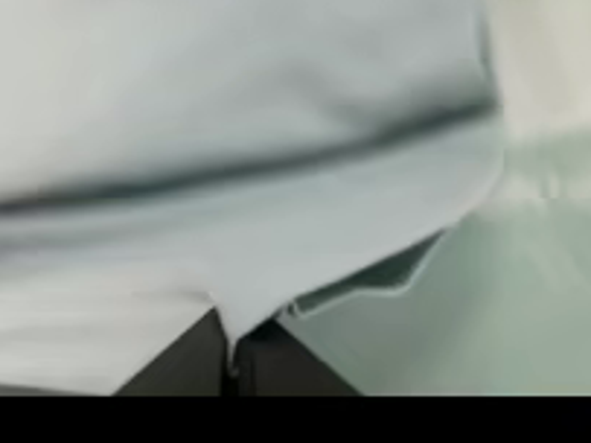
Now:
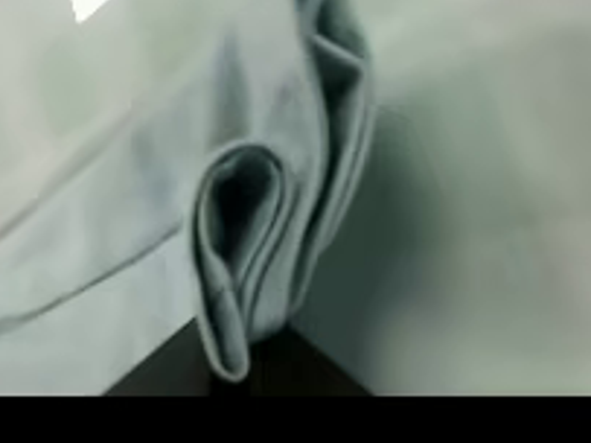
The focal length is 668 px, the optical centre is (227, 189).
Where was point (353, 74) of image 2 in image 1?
out of view
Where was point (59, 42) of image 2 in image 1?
out of view
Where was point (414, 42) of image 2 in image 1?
out of view
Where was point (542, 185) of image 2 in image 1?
out of view
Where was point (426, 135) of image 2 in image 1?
out of view
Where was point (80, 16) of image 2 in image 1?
out of view
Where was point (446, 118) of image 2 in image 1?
out of view
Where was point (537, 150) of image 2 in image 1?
out of view
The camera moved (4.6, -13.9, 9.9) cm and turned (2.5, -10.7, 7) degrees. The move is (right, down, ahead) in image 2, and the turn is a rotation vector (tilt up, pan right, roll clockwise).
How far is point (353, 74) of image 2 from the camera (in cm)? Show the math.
Match in image 1: out of view, so can't triangulate
Depth by eye ≈ 17.3 cm
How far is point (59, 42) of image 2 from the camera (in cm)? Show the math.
Match in image 1: out of view, so can't triangulate
Depth by eye ≈ 26.7 cm
